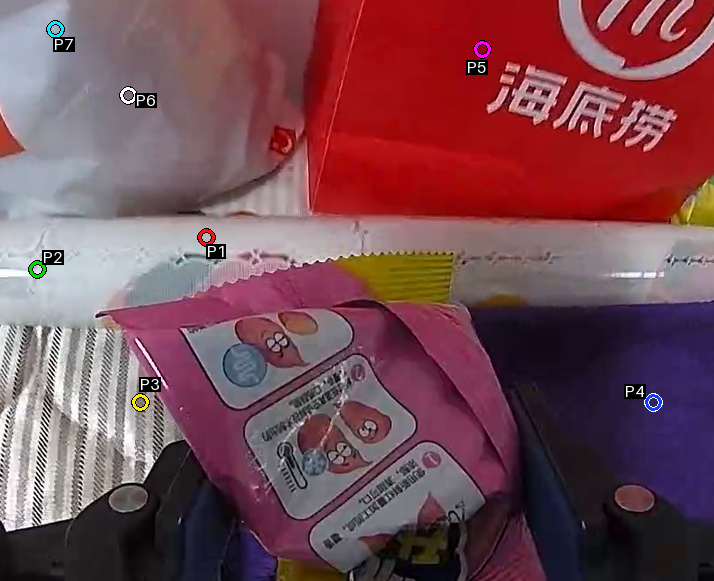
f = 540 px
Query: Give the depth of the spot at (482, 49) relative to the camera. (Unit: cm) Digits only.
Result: 19.3
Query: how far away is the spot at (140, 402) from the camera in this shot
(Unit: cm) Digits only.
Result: 20.0
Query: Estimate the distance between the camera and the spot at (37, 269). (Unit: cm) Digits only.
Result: 17.6
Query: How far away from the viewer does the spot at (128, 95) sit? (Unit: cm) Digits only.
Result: 16.2
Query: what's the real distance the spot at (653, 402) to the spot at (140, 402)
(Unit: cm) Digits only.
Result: 23.6
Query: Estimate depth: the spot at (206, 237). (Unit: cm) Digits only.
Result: 19.4
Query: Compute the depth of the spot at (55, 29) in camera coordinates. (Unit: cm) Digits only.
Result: 12.3
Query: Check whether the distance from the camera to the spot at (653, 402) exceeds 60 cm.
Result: nope
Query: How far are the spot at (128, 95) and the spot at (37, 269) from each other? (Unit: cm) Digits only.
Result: 7.2
